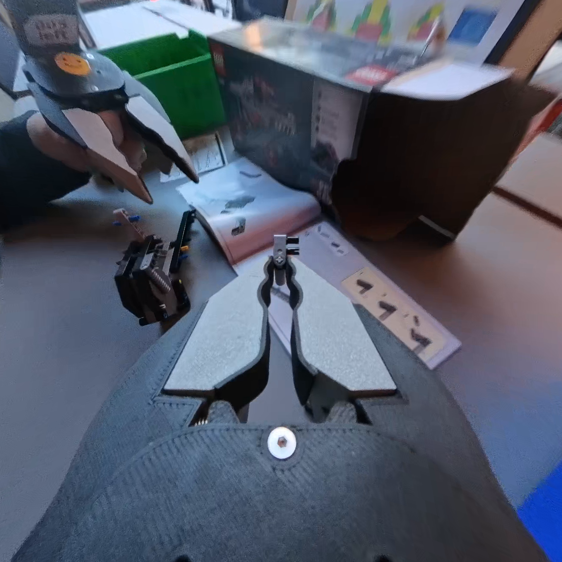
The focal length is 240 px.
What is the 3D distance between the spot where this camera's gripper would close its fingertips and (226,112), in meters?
0.325

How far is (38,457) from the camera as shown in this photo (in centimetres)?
18.5

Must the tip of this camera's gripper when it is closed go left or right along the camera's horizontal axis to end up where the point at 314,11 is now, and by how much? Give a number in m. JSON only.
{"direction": "right", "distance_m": 0.046}

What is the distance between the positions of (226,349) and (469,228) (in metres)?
0.317

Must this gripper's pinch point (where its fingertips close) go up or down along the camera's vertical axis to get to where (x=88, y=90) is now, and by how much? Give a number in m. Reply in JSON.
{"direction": "up", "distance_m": 0.162}

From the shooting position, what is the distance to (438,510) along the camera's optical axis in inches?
1.62

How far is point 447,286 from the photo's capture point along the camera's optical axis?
23.4 cm

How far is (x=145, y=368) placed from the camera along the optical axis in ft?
0.228

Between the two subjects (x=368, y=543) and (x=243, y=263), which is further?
(x=243, y=263)

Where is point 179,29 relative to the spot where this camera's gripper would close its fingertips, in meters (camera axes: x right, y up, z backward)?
(-0.392, 0.958, -0.759)

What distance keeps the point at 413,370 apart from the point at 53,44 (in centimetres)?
37.0

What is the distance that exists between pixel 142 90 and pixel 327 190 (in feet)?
0.723

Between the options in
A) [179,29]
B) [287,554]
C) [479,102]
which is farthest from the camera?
[179,29]

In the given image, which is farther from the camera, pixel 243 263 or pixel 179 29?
pixel 179 29

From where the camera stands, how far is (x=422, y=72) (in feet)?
0.580

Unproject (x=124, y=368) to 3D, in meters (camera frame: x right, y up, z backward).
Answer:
(-0.144, -0.081, -0.217)

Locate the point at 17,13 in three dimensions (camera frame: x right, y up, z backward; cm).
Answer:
(-20.3, 20.6, -18.2)

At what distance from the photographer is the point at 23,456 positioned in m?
0.186

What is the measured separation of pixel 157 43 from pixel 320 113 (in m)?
0.495

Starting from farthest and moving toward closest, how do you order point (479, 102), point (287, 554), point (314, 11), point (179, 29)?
point (179, 29) → point (314, 11) → point (479, 102) → point (287, 554)

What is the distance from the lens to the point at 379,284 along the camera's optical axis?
0.241 metres

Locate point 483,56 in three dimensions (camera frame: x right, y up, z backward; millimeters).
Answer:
(187, 207, -218)

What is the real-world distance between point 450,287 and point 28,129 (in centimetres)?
47.6

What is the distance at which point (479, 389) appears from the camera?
18.4 cm

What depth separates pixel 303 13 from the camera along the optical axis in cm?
33.3

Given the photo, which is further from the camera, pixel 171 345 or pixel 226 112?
pixel 226 112

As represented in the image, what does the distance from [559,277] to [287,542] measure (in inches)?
13.15
